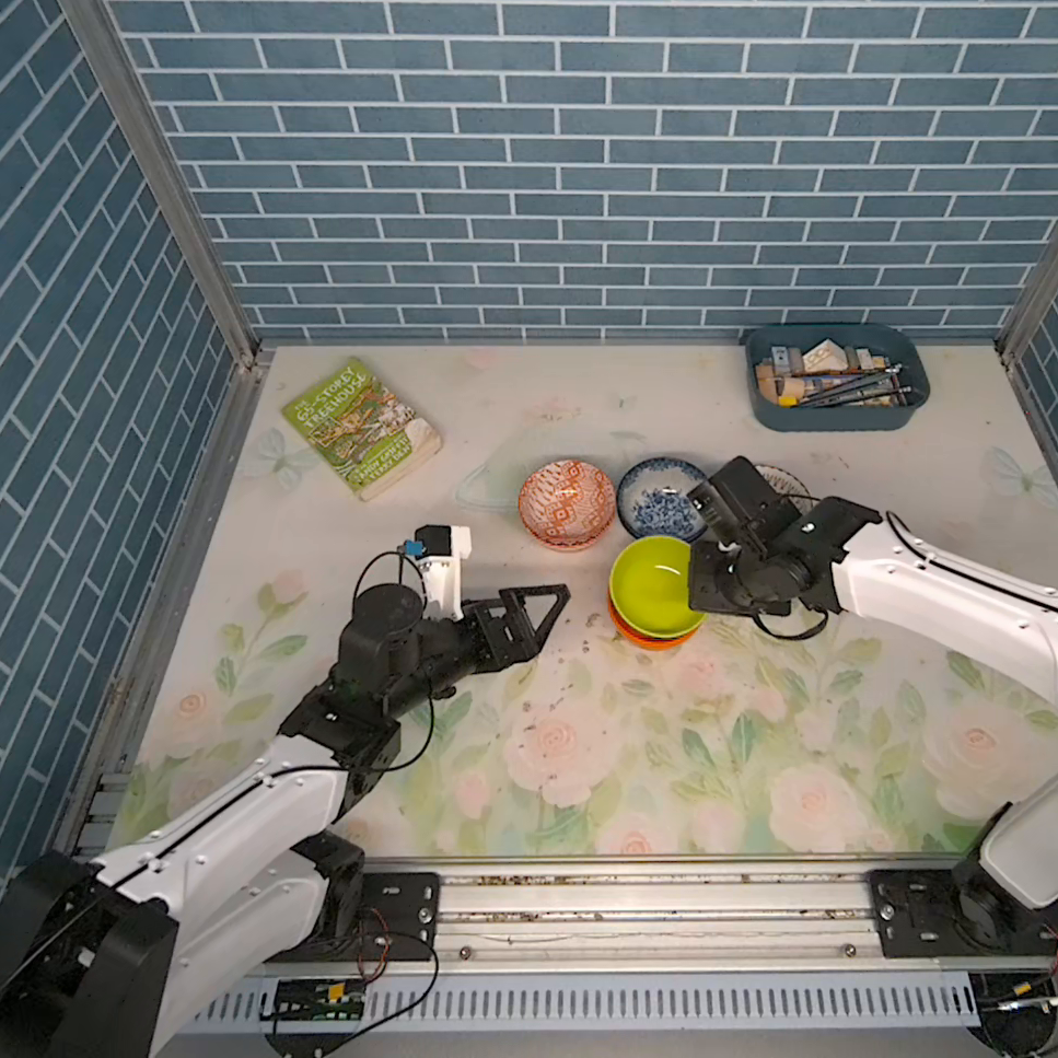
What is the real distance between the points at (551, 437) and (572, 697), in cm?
37.0
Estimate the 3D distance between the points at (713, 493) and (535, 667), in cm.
34.7
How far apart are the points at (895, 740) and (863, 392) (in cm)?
47.8
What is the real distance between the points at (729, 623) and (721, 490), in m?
0.316
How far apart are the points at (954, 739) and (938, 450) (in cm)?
39.9
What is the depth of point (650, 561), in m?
0.901
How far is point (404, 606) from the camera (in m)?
0.661
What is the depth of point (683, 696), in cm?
89.1
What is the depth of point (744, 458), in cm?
69.9
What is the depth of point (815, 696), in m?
0.890
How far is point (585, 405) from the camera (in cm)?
115.8
